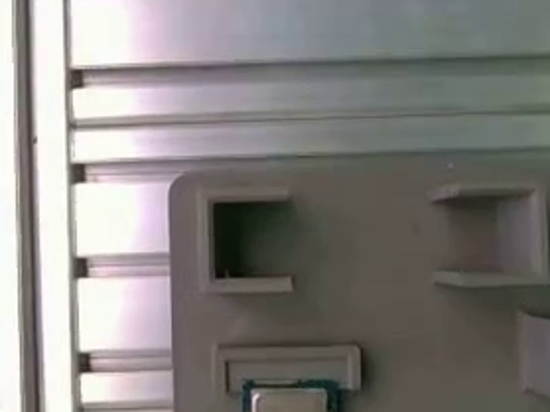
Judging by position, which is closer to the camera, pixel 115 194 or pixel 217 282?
pixel 217 282

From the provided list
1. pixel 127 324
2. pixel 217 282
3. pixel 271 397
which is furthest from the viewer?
pixel 127 324

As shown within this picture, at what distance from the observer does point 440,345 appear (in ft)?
1.066

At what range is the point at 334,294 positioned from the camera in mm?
324

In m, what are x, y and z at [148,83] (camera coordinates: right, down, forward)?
(-0.054, -0.052, 0.333)

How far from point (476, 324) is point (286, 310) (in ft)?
0.256

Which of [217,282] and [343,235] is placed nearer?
[217,282]

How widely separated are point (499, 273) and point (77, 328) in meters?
0.172

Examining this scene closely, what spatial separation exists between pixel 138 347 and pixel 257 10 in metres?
0.152

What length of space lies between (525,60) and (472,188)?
0.261ft

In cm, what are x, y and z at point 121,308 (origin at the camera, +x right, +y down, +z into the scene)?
(-6.5, 4.3, 32.8)

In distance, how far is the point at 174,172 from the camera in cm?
33.2

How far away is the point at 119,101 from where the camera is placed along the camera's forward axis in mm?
332

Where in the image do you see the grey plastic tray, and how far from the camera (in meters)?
(452, 353), 0.325 meters

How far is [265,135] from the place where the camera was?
0.334 metres

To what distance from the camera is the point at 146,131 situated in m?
0.332

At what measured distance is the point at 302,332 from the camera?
1.059 ft

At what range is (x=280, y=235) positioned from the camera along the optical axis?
32.5cm
